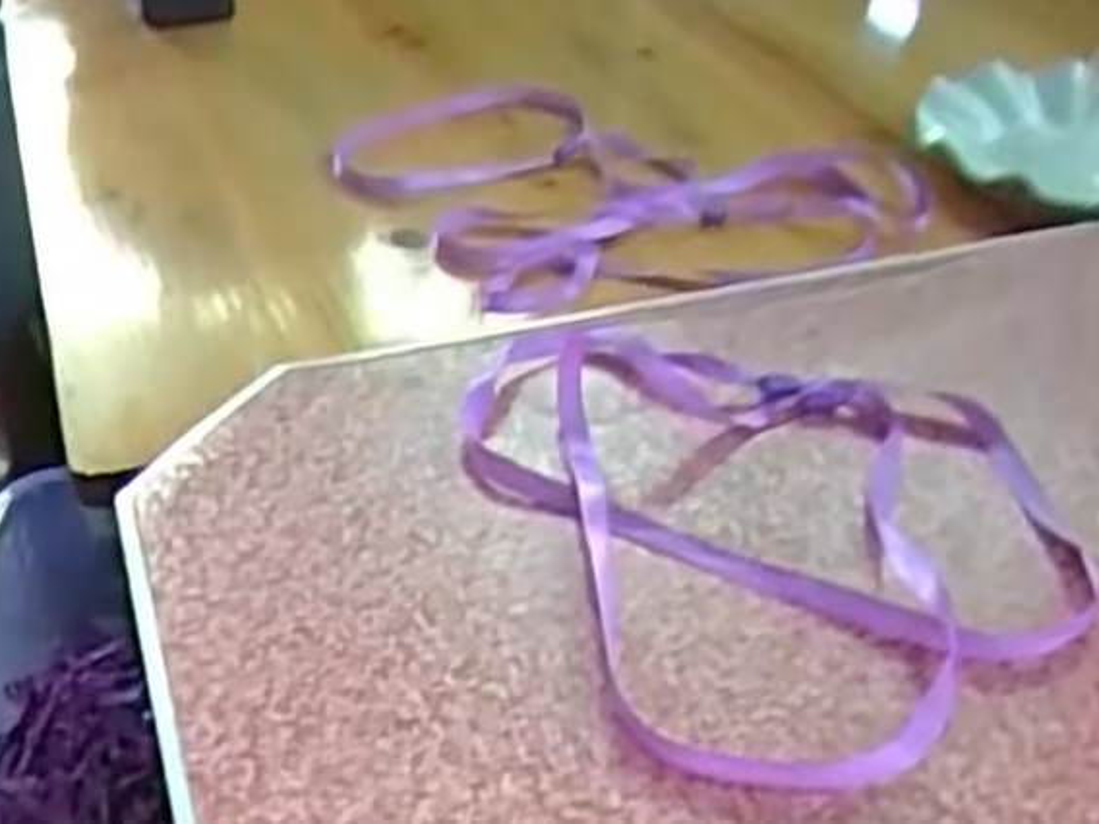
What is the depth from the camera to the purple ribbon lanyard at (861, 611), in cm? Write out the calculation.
Edge pixels: (468, 478), (1040, 482)
Physical span across the line of sight: about 18.6 cm
Apparent span = sqrt((1040 - 468)^2 + (482 - 478)^2) = 572 px
Focal length: about 1460 px
Distance = focal length * physical span / apparent span = 1460 * 18.6 / 572 = 47.5 cm
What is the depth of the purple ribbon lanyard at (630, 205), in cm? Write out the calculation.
Edge pixels: (333, 182), (928, 182)
Physical span across the line of sight: about 28.3 cm
Apparent span = 928 - 333 = 595 px
Distance = focal length * physical span / apparent span = 1460 * 28.3 / 595 = 69.4 cm
